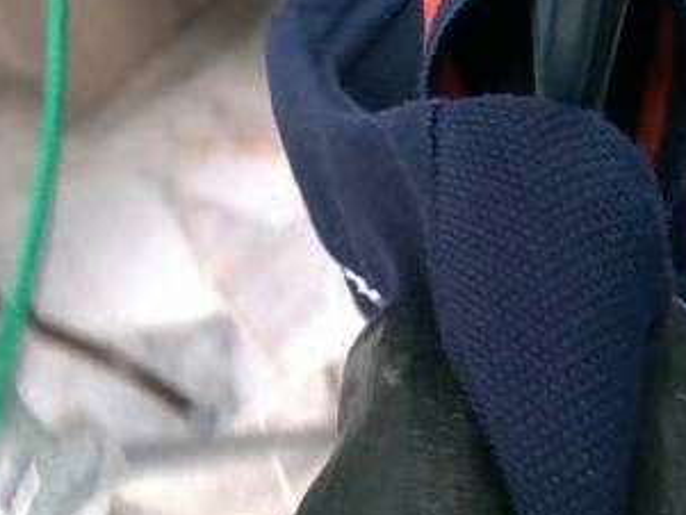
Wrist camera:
Measure the surface at (165, 331) to the surface at (188, 513), straight line. (Unit: millimetres)
Answer: 217 mm
Determine whether the surface at (165, 331) is located at a distance greater than 1700 mm from the camera. (yes/no)
Answer: no
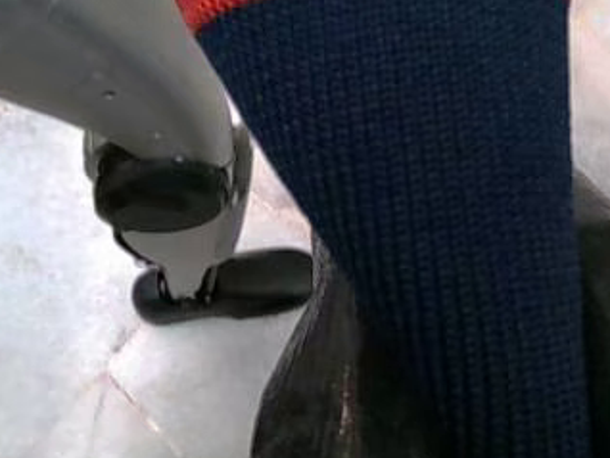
Measure the surface at (233, 50) to the surface at (181, 75), straight line. (Unit: millimetres)
Answer: 320 mm
Determine whether the surface at (233, 50) is located at a distance greater than 30 mm from the camera. (yes/no)
Answer: yes
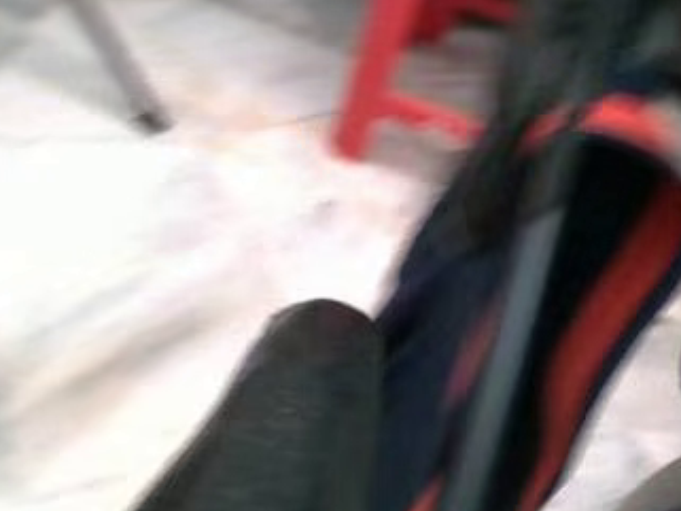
Measure the surface at (546, 497) to the surface at (151, 160), straight line. (Unit: millimetres)
Answer: 984 mm
Determine whether the surface at (111, 397) is located at a distance greater than 2000 mm from the camera. (yes/no)
Answer: no
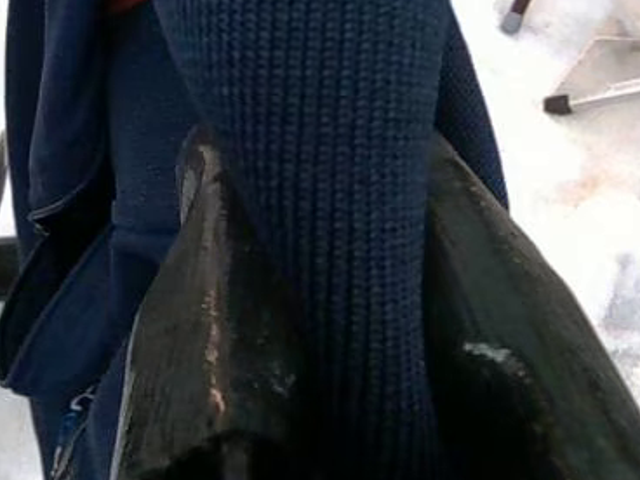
Measure the surface at (498, 213) to the surface at (599, 298), straight line. (Unit: millimetres)
Answer: 920 mm
Determine whether the surface at (435, 453) is located at a distance greater than 30 mm from the camera. (yes/no)
Answer: yes
